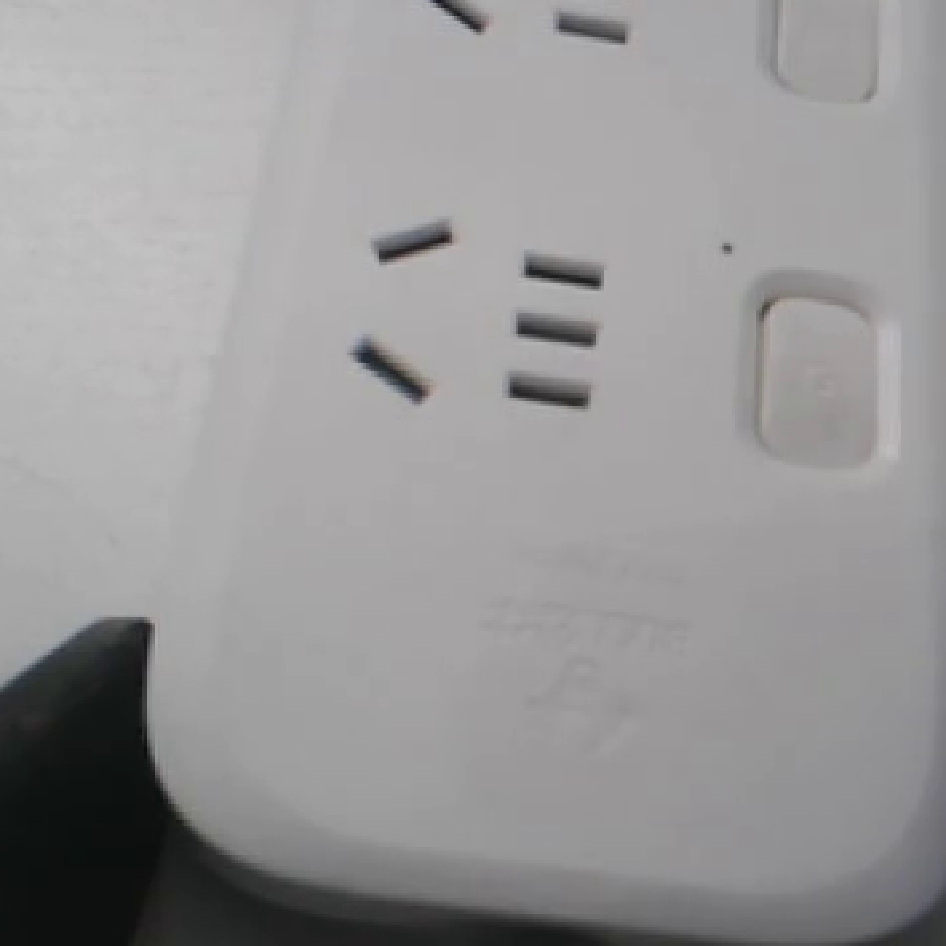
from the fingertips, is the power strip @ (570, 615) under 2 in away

yes

